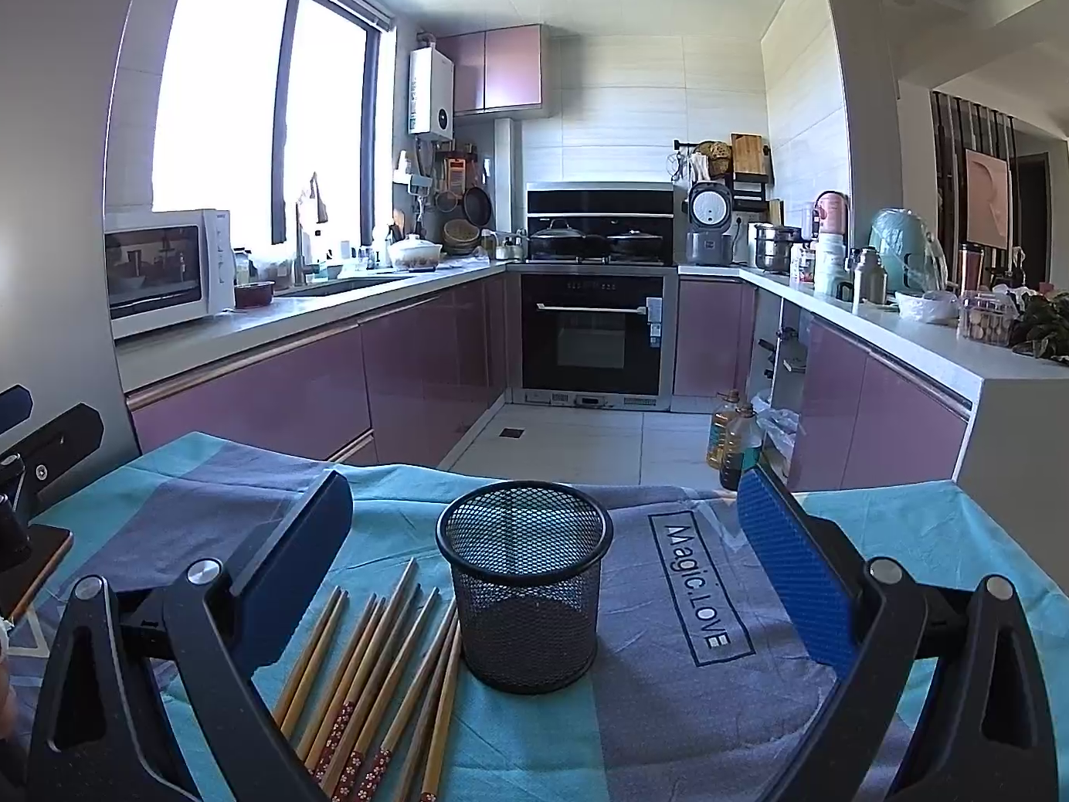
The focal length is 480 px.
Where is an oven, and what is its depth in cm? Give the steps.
Position in the image: (596, 324)
Endpoints: (522, 334), (674, 338)
Size in pixels = √((674 - 522)² + (338 - 334)²) = 152 px
True size ≈ 83.8 cm
Distance = focal length × true size / size in pixels = 480 × 83.8 / 152 = 264.6 cm
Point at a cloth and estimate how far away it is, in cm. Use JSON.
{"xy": [660, 728], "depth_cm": 18.0}
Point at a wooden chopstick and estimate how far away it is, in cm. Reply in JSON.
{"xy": [355, 635], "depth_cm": 24.2}
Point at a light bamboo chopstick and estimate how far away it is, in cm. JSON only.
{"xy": [454, 659], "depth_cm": 23.2}
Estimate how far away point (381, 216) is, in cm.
247.0
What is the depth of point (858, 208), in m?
1.550
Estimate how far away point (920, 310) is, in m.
0.836
